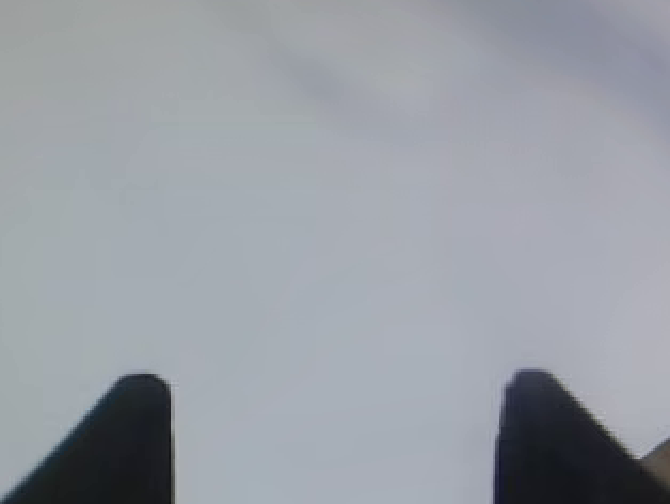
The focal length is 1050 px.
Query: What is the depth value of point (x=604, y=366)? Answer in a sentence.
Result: Point (x=604, y=366) lies at roughly 20.8 inches from the camera.
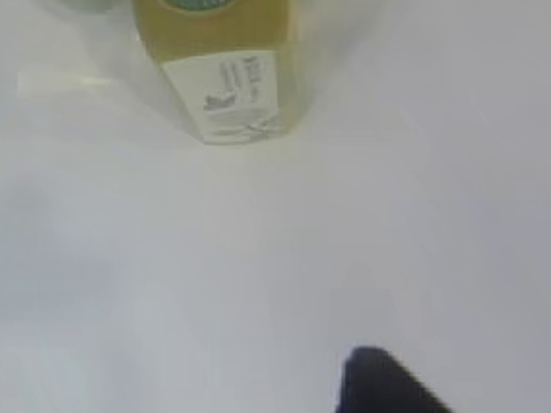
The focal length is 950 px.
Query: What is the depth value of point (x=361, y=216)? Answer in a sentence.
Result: Point (x=361, y=216) lies at roughly 18.5 inches from the camera.
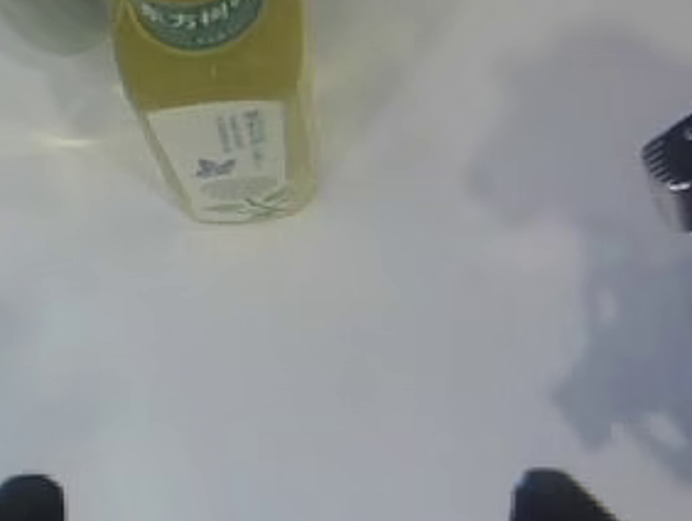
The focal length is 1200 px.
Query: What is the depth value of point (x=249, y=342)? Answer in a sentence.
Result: Point (x=249, y=342) lies at roughly 19.0 inches from the camera.
